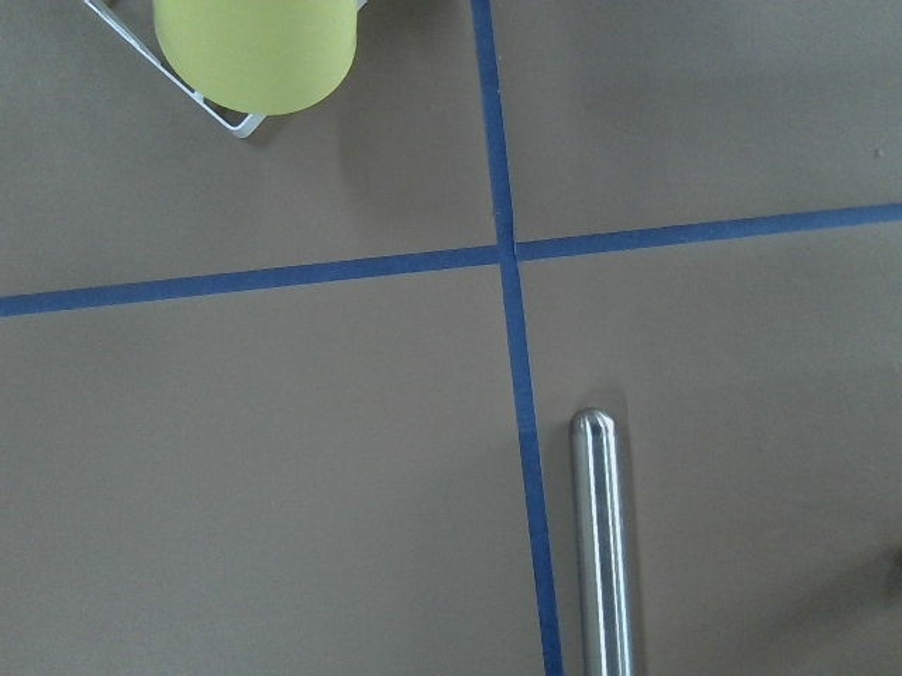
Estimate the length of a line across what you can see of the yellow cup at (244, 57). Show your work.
Actual span ≈ 6.7 cm
Edge pixels: (167, 57), (353, 57)
Span in the image = 353 - 167 = 186 px
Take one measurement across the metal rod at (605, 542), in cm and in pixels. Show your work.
Actual span ≈ 2.4 cm
Edge pixels: (578, 544), (625, 541)
Span in the image = √((625 - 578)² + (544 - 541)²) = 47 px
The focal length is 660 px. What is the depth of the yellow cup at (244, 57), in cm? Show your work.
Depth = focal length × actual span / span in the image = 660 × 6.7 / 186 = 23.8 cm
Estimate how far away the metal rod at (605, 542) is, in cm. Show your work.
Depth = focal length × actual span / span in the image = 660 × 2.4 / 47 = 33.7 cm
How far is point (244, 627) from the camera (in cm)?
33.1
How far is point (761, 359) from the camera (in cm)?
34.5
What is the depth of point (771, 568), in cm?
34.7
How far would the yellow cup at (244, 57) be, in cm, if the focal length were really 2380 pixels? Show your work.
Depth = focal length × actual span / span in the image = 2380 × 6.7 / 186 = 85.7 cm
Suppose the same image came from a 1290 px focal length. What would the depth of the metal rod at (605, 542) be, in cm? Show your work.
Depth = focal length × actual span / span in the image = 1290 × 2.4 / 47 = 65.9 cm
